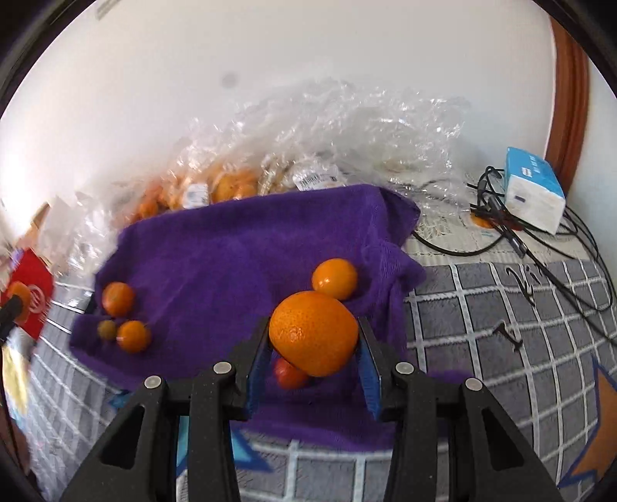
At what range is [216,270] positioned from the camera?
225mm

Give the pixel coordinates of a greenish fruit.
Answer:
(107, 328)

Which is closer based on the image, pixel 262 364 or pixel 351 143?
pixel 262 364

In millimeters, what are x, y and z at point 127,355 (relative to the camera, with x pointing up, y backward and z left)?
(-90, -168, 182)

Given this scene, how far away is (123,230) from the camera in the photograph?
0.263 metres

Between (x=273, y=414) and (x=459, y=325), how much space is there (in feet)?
0.471

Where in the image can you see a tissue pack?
[534,189]

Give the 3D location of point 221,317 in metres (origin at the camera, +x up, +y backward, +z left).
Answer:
(-0.046, -0.187, 0.077)

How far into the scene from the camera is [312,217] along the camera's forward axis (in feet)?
0.781

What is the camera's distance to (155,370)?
0.158m

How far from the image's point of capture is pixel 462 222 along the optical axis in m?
0.227

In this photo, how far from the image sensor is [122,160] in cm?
36.7

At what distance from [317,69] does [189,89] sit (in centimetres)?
21.2

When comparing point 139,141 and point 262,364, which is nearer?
point 262,364

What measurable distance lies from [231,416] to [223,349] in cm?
11.3

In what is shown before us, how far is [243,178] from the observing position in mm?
304

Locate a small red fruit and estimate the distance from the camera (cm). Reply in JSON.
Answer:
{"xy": [289, 373], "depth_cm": 12.9}

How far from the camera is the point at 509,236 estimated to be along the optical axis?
0.196 m

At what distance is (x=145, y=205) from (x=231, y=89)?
23.5 centimetres

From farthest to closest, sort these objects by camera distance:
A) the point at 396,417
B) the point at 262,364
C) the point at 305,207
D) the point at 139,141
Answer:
the point at 139,141
the point at 305,207
the point at 262,364
the point at 396,417
